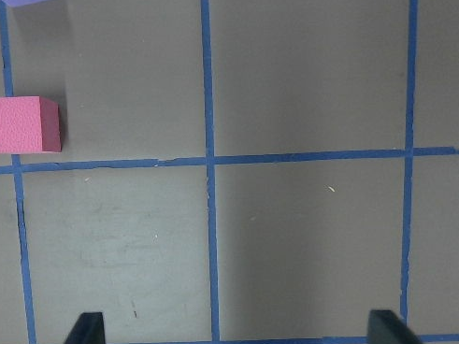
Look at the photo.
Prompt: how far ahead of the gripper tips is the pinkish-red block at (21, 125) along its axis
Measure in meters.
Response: About 0.328 m.

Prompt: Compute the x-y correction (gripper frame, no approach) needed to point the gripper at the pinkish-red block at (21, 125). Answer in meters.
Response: You'd move 0.216 m to the left and 0.066 m up.

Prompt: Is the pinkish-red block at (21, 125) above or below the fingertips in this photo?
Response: In the photo, the pinkish-red block at (21, 125) is above the fingertips.

